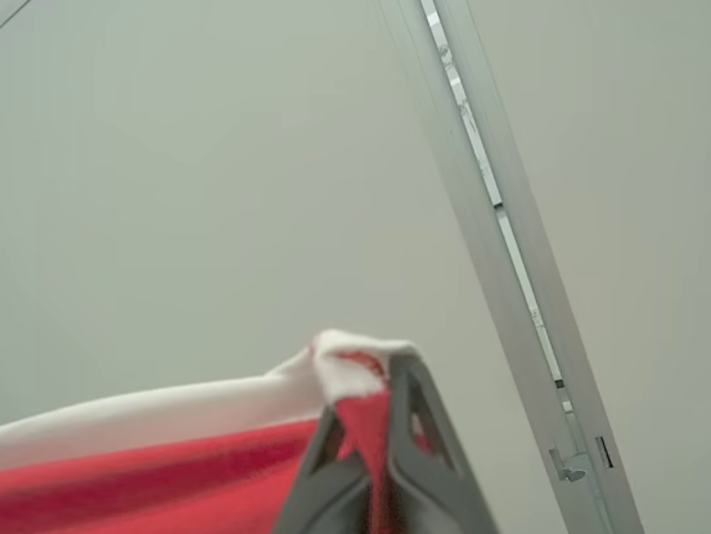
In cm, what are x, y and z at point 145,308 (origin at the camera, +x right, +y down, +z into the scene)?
(-22.1, 4.5, 67.2)

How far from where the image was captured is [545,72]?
497 millimetres

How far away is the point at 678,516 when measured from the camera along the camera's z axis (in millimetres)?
505

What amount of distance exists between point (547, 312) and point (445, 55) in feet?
0.723

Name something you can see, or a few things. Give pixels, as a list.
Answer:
- shorts [95,533]

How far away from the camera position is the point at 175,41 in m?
0.606

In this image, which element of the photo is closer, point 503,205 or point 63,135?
point 503,205

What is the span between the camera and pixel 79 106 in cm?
66.4

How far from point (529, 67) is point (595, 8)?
0.060 meters

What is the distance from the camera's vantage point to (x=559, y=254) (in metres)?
0.511

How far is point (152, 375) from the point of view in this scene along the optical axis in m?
0.683

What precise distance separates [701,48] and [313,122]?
0.301 metres

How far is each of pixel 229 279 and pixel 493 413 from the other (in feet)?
0.921

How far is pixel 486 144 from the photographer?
515mm

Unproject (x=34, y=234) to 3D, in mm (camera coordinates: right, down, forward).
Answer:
(-361, -35, 722)

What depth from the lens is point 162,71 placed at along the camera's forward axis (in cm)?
61.7

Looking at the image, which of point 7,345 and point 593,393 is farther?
point 7,345
